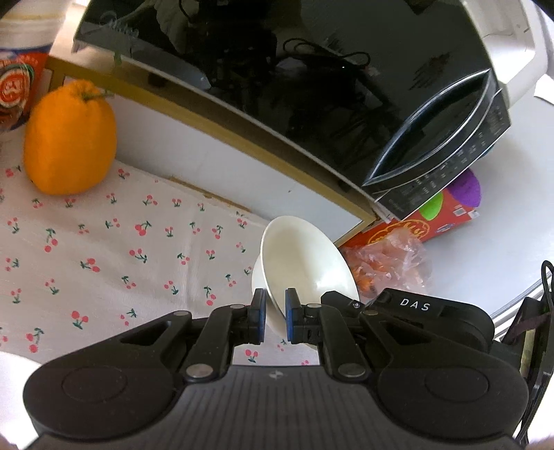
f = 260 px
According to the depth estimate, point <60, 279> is 135 mm from the camera.
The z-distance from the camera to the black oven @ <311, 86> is 196 mm.
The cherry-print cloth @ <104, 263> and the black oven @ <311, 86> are 227 mm apart.
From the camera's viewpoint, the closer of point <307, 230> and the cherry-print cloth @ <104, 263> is the cherry-print cloth @ <104, 263>.
